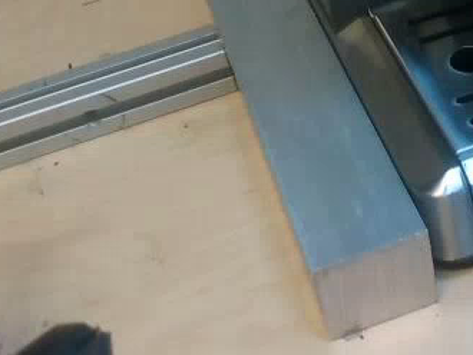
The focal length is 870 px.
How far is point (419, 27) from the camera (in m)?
0.427
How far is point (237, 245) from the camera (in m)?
0.424
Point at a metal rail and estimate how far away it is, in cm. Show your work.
Pixel: (50, 110)
Opposite edges: (47, 77), (70, 145)
Size in pixels = √((70 - 47)² + (145 - 77)²) = 72 px
Physical size ≈ 4.2 cm
Depth = focal length · physical size / size in pixels = 870 · 4.2 / 72 = 50.8 cm
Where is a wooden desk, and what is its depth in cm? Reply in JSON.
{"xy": [179, 289], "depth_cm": 41.1}
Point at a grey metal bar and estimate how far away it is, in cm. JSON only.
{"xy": [308, 146], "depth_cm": 39.2}
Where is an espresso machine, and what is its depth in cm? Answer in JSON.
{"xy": [466, 175], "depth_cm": 36.2}
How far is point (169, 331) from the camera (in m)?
0.396
